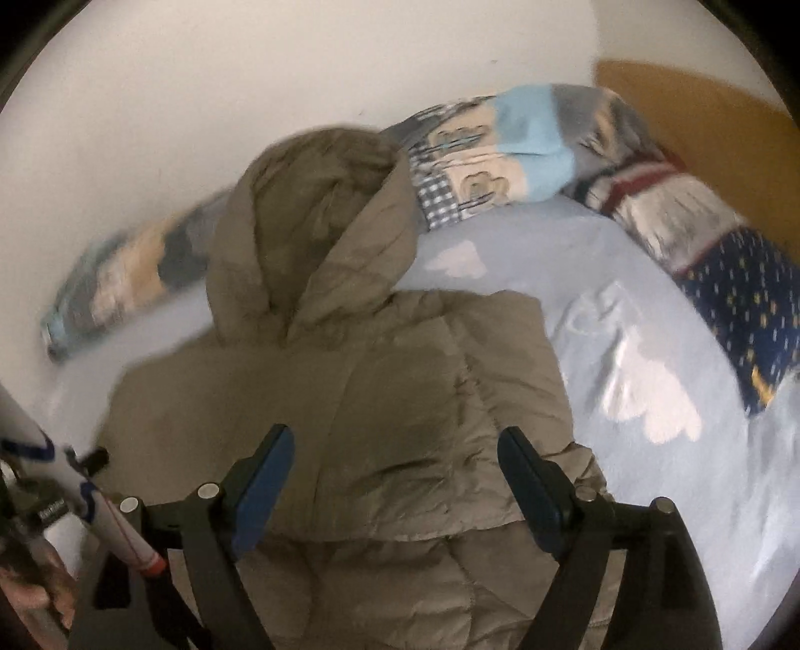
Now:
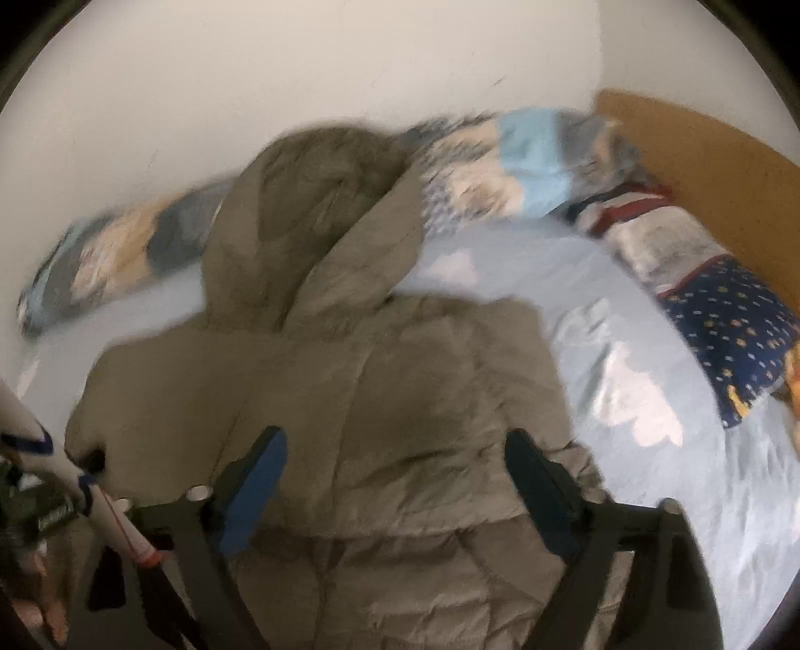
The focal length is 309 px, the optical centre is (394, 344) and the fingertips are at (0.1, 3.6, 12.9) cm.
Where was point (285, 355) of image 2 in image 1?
[281, 366]
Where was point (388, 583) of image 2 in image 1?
[372, 587]
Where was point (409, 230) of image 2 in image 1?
[402, 228]
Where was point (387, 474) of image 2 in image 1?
[367, 483]
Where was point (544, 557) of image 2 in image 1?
[533, 567]
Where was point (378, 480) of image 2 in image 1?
[358, 489]
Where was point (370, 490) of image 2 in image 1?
[346, 499]
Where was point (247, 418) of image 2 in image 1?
[246, 433]
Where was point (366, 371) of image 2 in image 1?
[355, 379]
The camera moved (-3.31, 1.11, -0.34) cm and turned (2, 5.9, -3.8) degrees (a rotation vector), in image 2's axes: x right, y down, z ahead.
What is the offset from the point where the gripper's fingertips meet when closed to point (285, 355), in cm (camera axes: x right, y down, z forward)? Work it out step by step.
In image 1: (281, 366)
Lens distortion: small
Without the rotation = (281, 366) rotated by (-2, -5.9, 3.8) degrees = (241, 369)
Shift in x = 241 − 285 = -44 px
Pixels from centre = 241 − 394 = -153 px
Depth = (focal length × move right − pixels from centre × move ahead) ÷ shift = (309 × (-3.31) − (-153) × (-0.34)) ÷ (-44) = (-1022.79 − 52.02) ÷ (-44) = -1074.81 ÷ (-44) = 24.4 cm
Right of the camera ≈ -9.0 cm
Down from the camera ≈ 0.8 cm
From the fingertips = (right, down, depth) − fingertips = (-9.0, 0.8, 24.4) − (0.1, 3.6, 12.9) = (-9.1, -2.8, 11.5) cm
Would the fingertips close on that exact spot? no
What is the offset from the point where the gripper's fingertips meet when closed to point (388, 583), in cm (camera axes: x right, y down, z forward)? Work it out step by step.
In image 1: (372, 587)
Lens distortion: too large to triangulate
Depth by eye ≈ 13.6 cm
Right of the camera ≈ -0.3 cm
Down from the camera ≈ 13.5 cm
From the fingertips = (right, down, depth) − fingertips = (-0.3, 13.5, 13.6) − (0.1, 3.6, 12.9) = (-0.4, 9.9, 0.7) cm
Would the fingertips close on that exact spot? no
